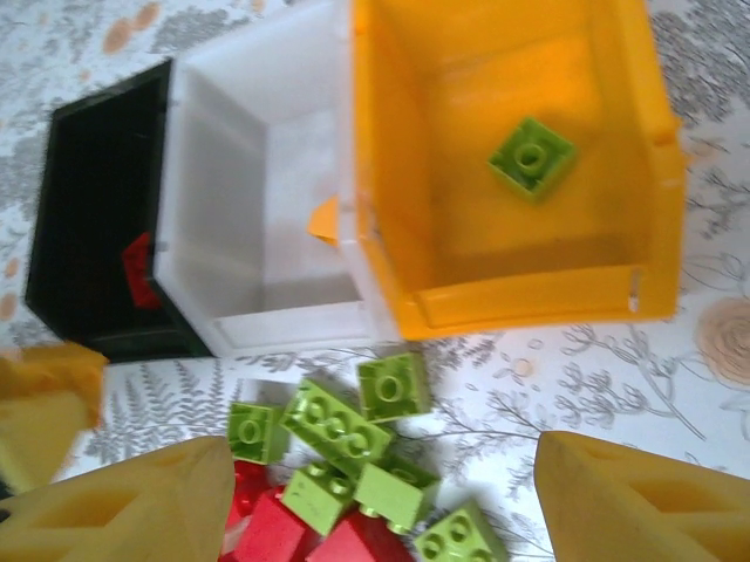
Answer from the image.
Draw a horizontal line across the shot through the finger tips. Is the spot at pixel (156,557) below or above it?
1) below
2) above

1

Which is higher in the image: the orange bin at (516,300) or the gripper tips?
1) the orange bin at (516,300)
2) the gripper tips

1

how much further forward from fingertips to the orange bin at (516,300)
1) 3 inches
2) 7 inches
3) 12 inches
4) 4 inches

4

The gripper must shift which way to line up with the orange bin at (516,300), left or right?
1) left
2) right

2

